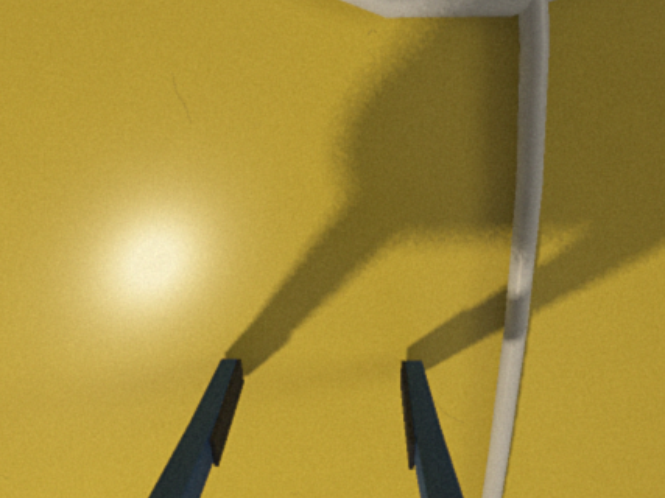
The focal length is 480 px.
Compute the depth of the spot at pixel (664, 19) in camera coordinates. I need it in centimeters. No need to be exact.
about 11 centimeters
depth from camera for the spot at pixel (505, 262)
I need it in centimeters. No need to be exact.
about 14 centimeters
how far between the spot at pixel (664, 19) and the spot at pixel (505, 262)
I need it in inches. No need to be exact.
about 3 inches
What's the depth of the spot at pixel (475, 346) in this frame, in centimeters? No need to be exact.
about 15 centimeters
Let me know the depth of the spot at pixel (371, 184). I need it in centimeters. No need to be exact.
about 13 centimeters
